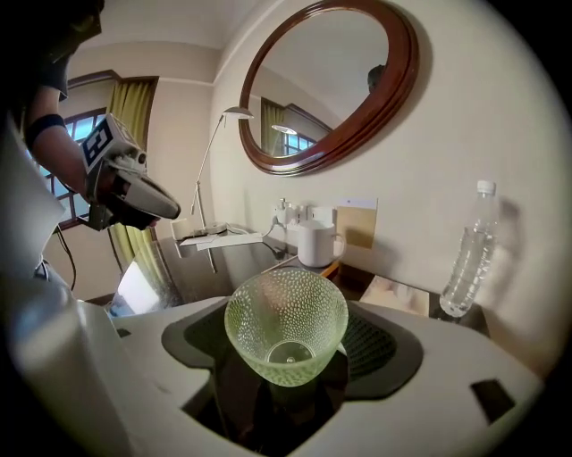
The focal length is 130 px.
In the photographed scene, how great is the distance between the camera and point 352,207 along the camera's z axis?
1.005 ft

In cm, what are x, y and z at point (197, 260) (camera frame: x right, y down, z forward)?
(-28.5, 8.9, 37.3)

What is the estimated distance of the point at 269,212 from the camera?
1.840 feet

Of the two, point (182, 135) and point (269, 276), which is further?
point (182, 135)

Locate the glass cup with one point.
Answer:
[287,326]

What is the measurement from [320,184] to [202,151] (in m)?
1.32

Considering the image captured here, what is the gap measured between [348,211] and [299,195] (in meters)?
0.17

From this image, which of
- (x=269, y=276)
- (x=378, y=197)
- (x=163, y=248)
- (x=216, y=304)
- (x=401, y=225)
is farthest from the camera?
(x=163, y=248)

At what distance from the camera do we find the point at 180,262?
1.151ft

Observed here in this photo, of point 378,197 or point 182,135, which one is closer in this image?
point 378,197

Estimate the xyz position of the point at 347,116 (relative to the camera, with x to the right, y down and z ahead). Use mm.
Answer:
(137, -269, 241)

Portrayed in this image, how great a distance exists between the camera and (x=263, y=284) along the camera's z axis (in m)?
0.10

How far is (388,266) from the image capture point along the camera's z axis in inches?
10.35

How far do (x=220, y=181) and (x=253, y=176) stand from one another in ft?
1.79

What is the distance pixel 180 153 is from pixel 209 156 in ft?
0.94

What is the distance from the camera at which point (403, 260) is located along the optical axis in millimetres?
236

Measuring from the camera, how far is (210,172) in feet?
3.81

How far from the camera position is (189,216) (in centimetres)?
111.8
